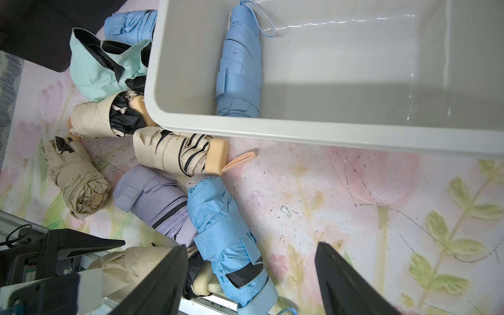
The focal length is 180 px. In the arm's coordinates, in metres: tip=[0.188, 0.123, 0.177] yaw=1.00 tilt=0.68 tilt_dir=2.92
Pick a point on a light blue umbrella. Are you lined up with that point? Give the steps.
Light blue umbrella: at (226, 234)
Spot straight below the gripper: (281, 211)
Offset right in the image: about -0.063 m
Offset up in the image: about -0.022 m
Image right, in the arm's axes = (cos(yaw), sin(yaw)) = (cos(1.00), sin(1.00)) = (0.540, 0.841)
Image up, in the arm's axes = (-sin(yaw), cos(yaw)) = (-0.841, 0.540)
Move = offset right * image right + offset up * image up = -0.063 * (0.540, 0.841) + (-0.022) * (-0.841, 0.540) = (-0.016, -0.065) m
Goal = tip + move = (0.188, 0.123) + (-0.016, -0.065) = (0.172, 0.058) m
Distance to move = sqrt((-0.016)^2 + (-0.065)^2) = 0.067 m
Lined up (within 0.02 m)? 0.067 >= 0.02, so no
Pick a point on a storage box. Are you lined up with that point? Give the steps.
Storage box: at (300, 136)
Spot straight below the gripper: (281, 211)
Offset right in the image: about 0.028 m
Offset up in the image: about 0.066 m
Image right, in the arm's axes = (cos(yaw), sin(yaw)) = (cos(1.00), sin(1.00)) = (0.540, 0.841)
Image up, in the arm's axes = (-sin(yaw), cos(yaw)) = (-0.841, 0.540)
Move = offset right * image right + offset up * image up = 0.028 * (0.540, 0.841) + 0.066 * (-0.841, 0.540) = (-0.040, 0.059) m
Goal = tip + move = (0.188, 0.123) + (-0.040, 0.059) = (0.148, 0.182) m
Distance to move = sqrt((-0.040)^2 + 0.059^2) = 0.071 m
Lined up (within 0.02 m)? 0.071 >= 0.02, so no
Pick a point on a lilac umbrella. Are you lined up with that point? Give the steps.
Lilac umbrella: at (155, 202)
Spot straight below the gripper: (281, 211)
Offset right in the image: about -0.191 m
Offset up in the image: about 0.010 m
Image right, in the arm's axes = (cos(yaw), sin(yaw)) = (cos(1.00), sin(1.00)) = (0.540, 0.841)
Image up, in the arm's axes = (-sin(yaw), cos(yaw)) = (-0.841, 0.540)
Move = offset right * image right + offset up * image up = -0.191 * (0.540, 0.841) + 0.010 * (-0.841, 0.540) = (-0.112, -0.155) m
Goal = tip + move = (0.188, 0.123) + (-0.112, -0.155) = (0.076, -0.032) m
Distance to move = sqrt((-0.112)^2 + (-0.155)^2) = 0.191 m
Lined up (within 0.02 m)? 0.191 >= 0.02, so no
